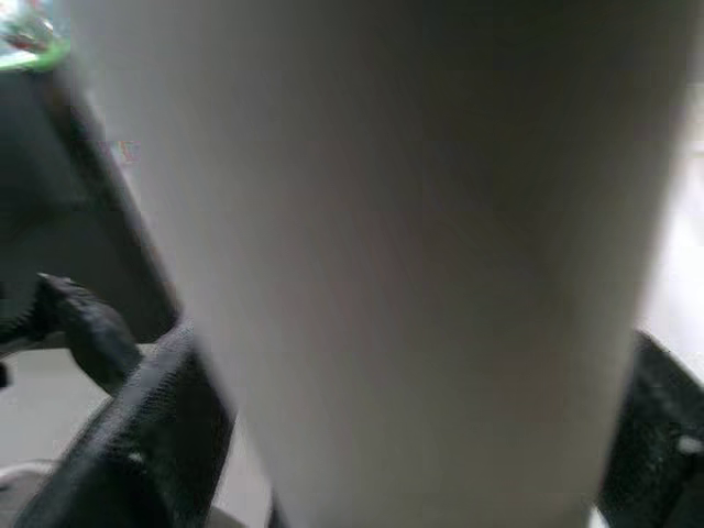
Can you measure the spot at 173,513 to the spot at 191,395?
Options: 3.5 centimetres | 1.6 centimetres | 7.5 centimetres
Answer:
1.6 centimetres
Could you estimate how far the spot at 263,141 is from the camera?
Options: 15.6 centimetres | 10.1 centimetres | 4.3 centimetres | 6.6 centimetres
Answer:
4.3 centimetres
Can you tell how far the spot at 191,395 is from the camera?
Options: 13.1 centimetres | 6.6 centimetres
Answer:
6.6 centimetres
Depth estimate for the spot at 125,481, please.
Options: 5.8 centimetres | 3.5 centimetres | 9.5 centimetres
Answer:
5.8 centimetres
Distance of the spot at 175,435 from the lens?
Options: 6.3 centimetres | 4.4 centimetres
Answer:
6.3 centimetres
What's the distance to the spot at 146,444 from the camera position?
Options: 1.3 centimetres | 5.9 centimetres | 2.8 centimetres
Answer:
5.9 centimetres
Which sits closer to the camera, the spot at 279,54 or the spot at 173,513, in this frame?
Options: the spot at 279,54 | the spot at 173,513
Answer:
the spot at 279,54
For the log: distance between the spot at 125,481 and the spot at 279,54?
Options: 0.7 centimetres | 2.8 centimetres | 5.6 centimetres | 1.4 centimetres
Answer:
5.6 centimetres
